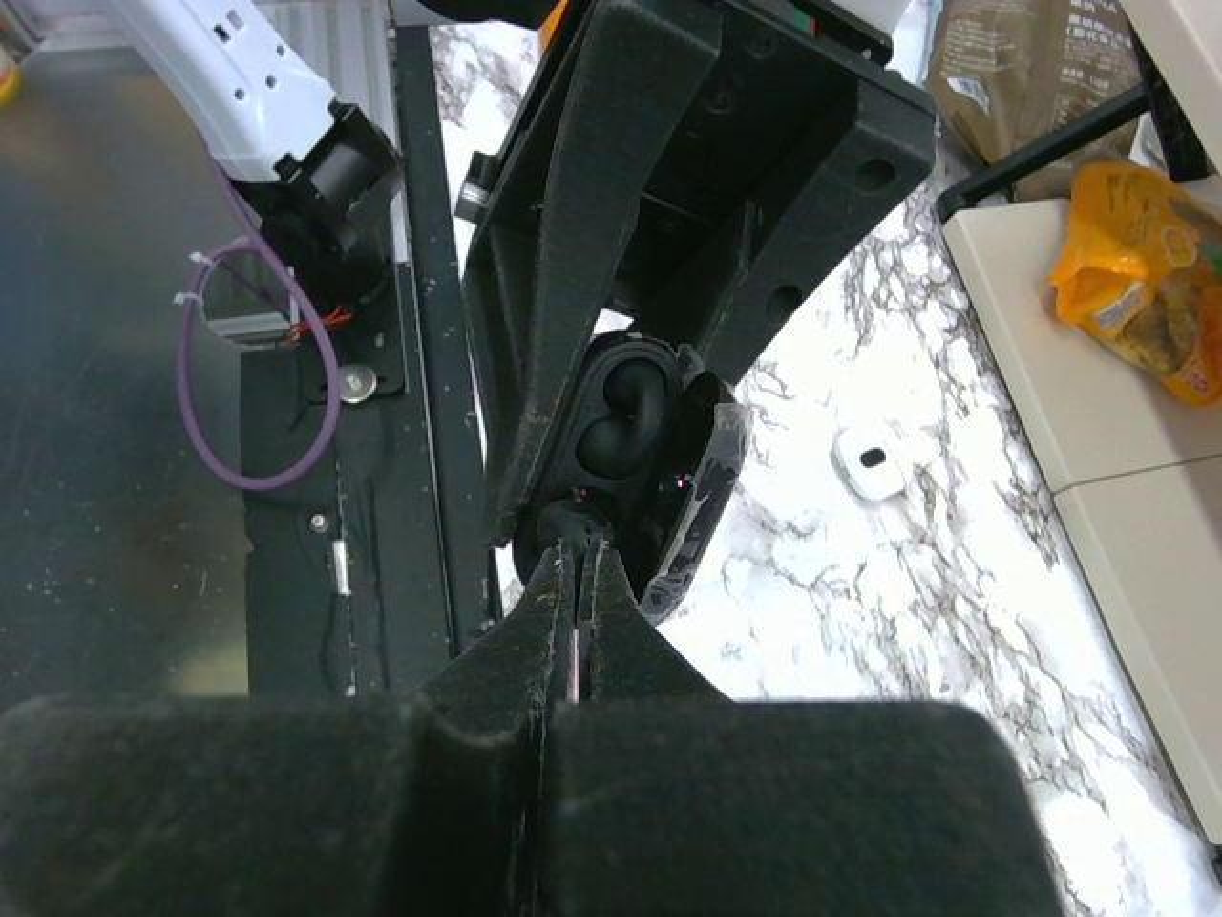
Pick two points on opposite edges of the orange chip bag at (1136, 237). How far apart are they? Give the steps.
Real size ≈ 14.4 cm
Edges: (1136, 165), (1136, 363)
Apparent size = 363 - 165 = 198 px
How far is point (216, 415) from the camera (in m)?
0.51
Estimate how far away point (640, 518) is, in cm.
17.5
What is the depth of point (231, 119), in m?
0.38
